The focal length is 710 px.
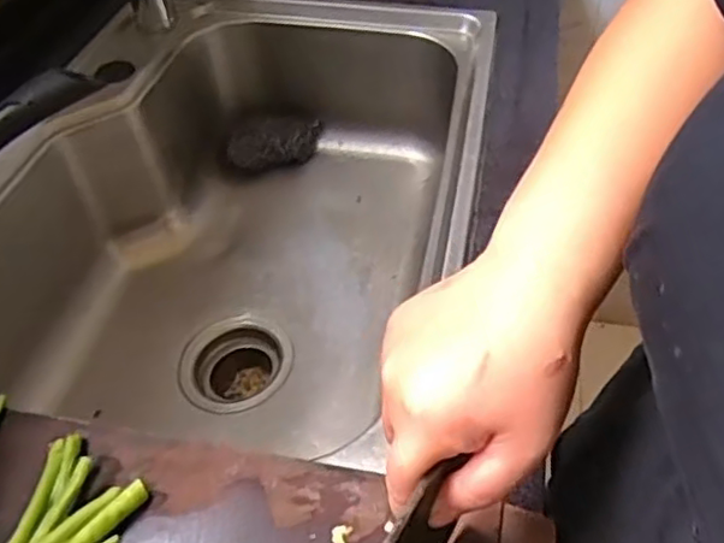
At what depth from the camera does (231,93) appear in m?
0.873

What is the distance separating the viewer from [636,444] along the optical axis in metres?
0.318

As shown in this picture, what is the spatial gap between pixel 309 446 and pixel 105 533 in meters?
0.293

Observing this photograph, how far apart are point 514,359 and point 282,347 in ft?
1.577

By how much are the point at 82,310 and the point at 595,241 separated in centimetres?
61.2

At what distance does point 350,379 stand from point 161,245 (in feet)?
0.865

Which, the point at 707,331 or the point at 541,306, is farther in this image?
the point at 541,306

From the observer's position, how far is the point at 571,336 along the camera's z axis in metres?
0.286

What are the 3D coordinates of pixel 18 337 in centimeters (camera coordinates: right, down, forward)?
(-32.7, 5.9, 74.0)

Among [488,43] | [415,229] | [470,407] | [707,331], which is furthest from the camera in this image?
[415,229]

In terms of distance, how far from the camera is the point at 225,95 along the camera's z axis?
2.858ft

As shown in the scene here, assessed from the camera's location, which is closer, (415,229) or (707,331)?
(707,331)

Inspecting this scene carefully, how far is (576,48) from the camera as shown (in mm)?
986

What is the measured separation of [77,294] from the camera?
763 mm

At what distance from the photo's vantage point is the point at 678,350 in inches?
8.05

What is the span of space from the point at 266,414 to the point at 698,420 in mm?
535

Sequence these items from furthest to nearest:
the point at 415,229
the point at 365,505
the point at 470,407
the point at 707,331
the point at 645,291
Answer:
1. the point at 415,229
2. the point at 365,505
3. the point at 470,407
4. the point at 645,291
5. the point at 707,331

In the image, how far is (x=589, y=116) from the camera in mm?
327

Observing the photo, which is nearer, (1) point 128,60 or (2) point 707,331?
(2) point 707,331

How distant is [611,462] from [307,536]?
15.9 centimetres

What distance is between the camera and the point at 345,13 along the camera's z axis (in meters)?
0.817

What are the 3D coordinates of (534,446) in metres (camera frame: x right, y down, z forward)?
(0.068, 0.067, 0.284)

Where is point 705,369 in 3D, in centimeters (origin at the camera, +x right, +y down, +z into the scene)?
(9.4, 2.7, 19.3)
